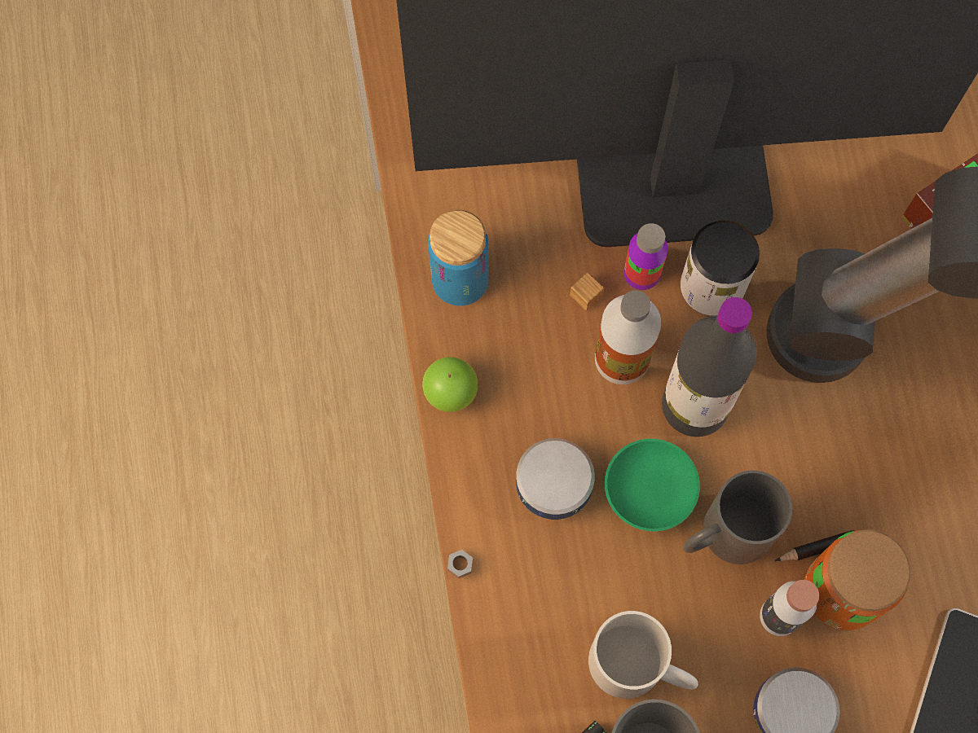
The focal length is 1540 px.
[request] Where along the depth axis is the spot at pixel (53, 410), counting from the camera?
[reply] 2.44 m, roughly.
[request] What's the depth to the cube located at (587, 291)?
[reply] Close to 1.74 m.
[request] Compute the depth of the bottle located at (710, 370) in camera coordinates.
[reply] Around 1.53 m.
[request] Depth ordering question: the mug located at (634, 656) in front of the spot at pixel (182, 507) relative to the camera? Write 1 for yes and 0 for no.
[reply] 1
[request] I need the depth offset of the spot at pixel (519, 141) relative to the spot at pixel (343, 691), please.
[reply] -0.62 m.
